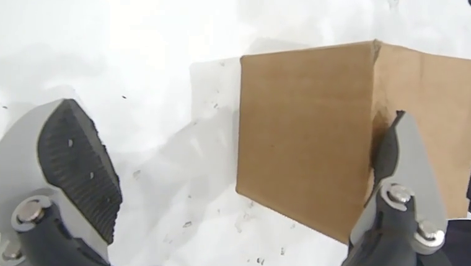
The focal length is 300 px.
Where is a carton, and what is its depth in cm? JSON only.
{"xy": [305, 140], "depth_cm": 13.4}
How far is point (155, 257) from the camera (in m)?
0.14
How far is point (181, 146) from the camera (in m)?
0.15
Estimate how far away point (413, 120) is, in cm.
11.1
